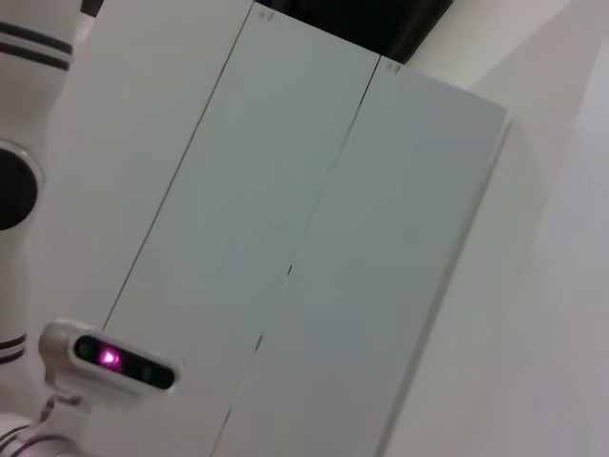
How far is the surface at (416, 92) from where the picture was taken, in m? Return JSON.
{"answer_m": 1.35}
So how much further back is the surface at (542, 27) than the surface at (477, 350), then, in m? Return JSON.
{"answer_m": 0.34}
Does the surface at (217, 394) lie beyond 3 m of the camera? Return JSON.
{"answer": false}
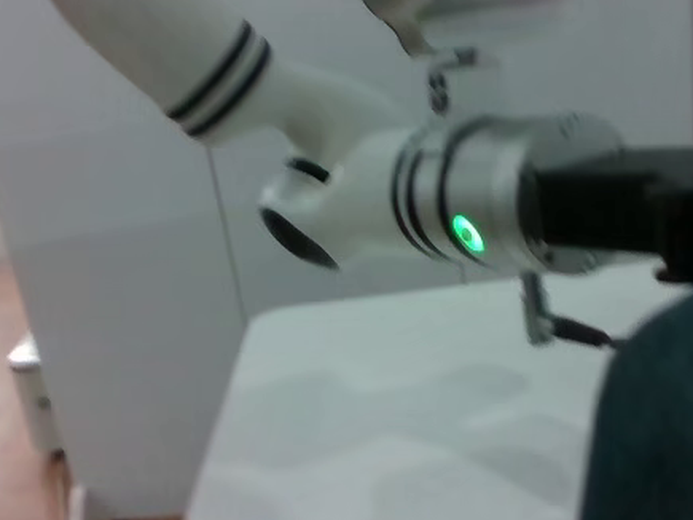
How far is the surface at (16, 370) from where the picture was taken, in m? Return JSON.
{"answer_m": 1.96}
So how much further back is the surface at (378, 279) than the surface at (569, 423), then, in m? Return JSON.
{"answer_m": 0.90}
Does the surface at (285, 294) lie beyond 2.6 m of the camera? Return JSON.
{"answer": false}
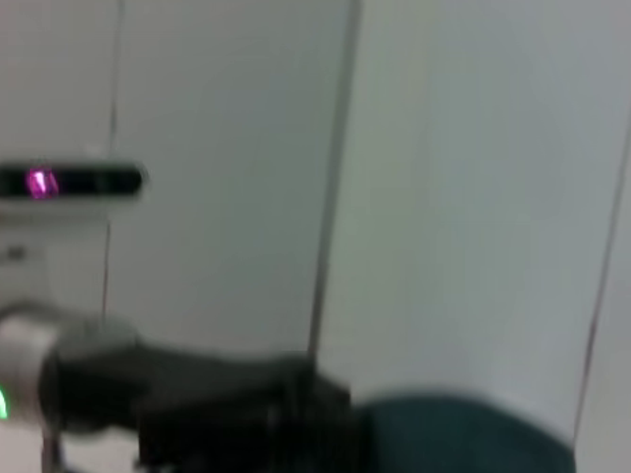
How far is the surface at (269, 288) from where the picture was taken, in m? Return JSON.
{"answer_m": 1.31}
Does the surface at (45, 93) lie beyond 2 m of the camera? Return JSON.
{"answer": false}
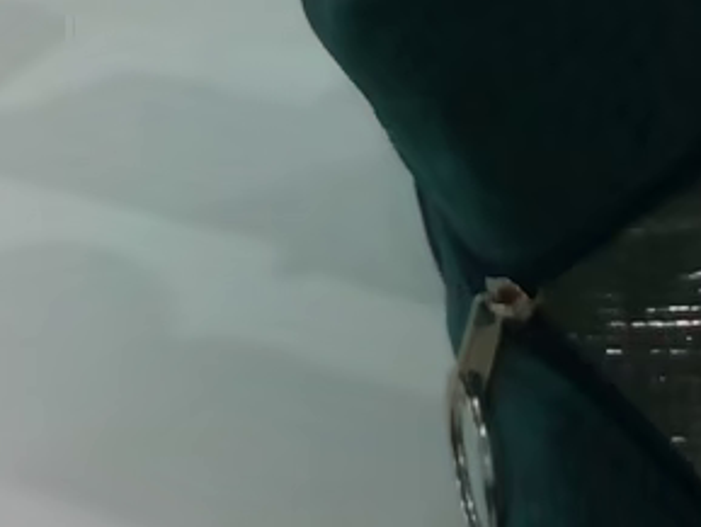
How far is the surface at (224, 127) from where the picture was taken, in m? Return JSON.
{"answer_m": 0.45}
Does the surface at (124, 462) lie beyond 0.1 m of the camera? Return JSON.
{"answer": true}
